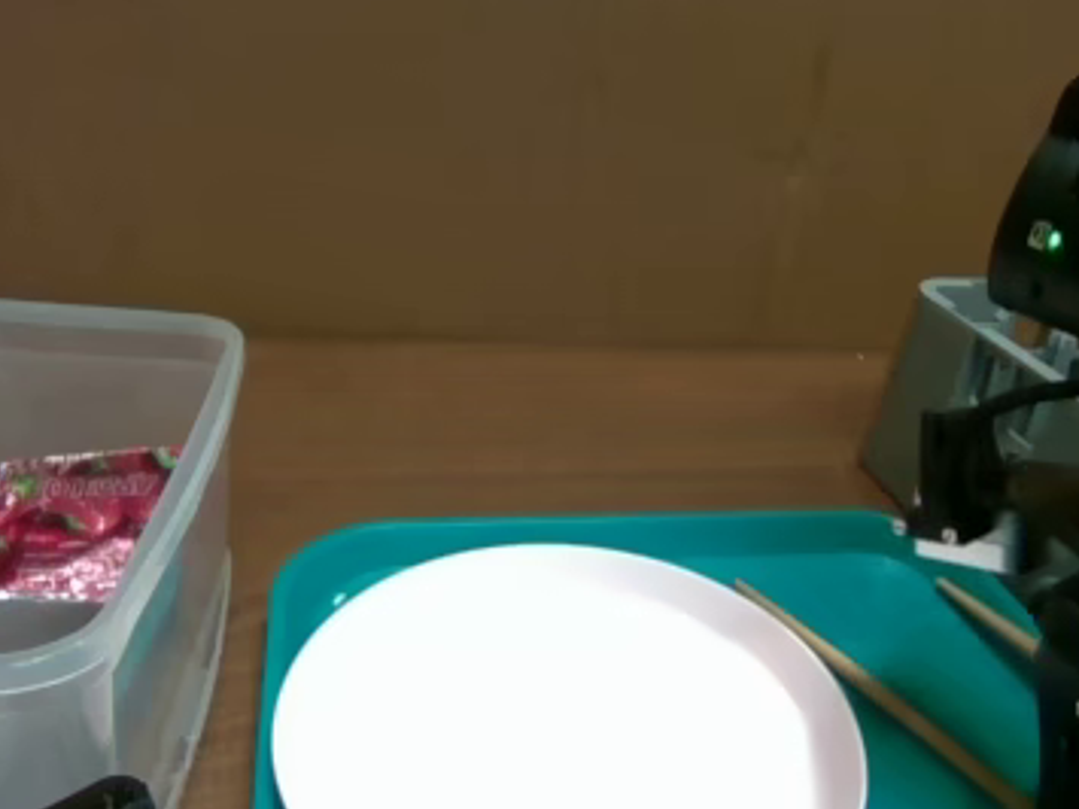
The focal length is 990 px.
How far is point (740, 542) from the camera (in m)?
0.449
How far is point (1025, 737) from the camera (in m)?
0.372
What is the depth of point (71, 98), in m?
0.503
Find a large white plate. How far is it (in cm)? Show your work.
Position in the image: (572, 764)
Endpoints: (275, 766), (864, 766)
Apparent size = 864 - 275 = 589 px
Physical size ≈ 18.4 cm
Distance = focal length · physical size / apparent size = 990 · 18.4 / 589 = 30.9 cm
